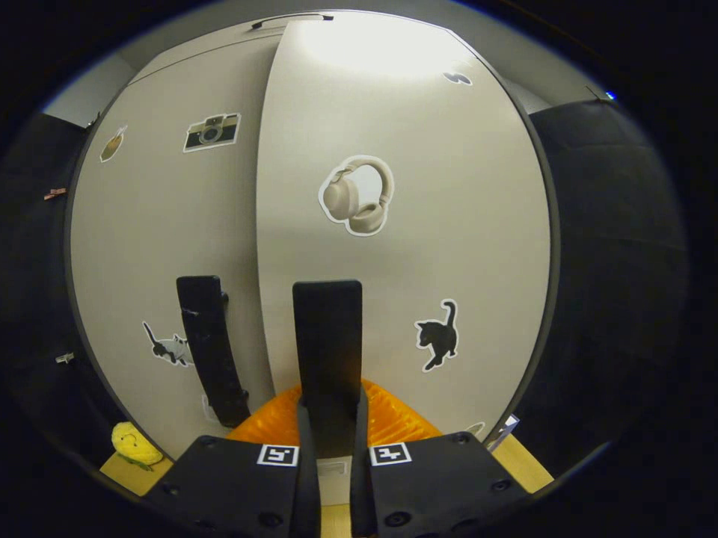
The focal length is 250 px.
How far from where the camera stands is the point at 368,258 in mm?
156

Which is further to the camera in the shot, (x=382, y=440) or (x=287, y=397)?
(x=287, y=397)

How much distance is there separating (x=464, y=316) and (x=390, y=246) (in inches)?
3.51

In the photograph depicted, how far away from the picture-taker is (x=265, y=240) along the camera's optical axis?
5.50 inches

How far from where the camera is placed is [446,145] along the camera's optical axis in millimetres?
150

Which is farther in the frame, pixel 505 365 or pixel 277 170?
pixel 505 365

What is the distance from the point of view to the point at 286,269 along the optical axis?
0.479 ft

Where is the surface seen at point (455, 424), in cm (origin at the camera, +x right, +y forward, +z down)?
(11.6, 20.3, 19.8)

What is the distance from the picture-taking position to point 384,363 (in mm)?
172

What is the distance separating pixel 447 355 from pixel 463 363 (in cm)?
2.4

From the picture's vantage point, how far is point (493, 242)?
0.557 ft

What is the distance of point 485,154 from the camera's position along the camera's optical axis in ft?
0.512

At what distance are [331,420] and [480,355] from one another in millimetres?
153

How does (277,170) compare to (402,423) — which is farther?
(277,170)

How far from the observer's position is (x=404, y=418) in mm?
88

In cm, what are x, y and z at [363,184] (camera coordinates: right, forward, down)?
(0.4, 14.6, -6.2)

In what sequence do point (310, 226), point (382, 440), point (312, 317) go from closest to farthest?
point (382, 440), point (312, 317), point (310, 226)

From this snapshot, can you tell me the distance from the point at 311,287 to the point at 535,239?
0.204m

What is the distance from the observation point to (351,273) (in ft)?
0.507

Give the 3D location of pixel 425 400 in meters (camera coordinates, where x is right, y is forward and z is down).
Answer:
(0.066, 0.188, 0.138)

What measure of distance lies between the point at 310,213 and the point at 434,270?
96mm

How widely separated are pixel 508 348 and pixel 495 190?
0.167 m

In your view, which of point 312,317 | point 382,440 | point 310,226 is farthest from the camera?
point 310,226
